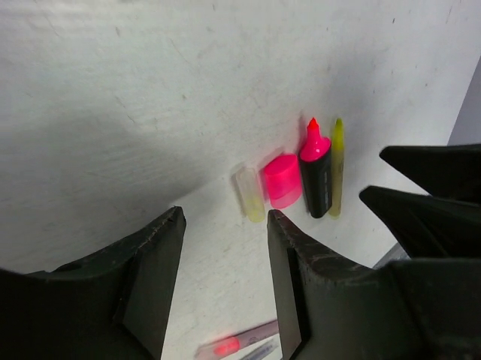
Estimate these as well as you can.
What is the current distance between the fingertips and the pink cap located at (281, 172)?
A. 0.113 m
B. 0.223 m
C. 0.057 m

C

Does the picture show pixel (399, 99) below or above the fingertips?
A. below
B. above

B

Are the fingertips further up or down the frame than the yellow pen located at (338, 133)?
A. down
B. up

A

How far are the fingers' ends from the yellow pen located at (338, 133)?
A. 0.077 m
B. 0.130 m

B

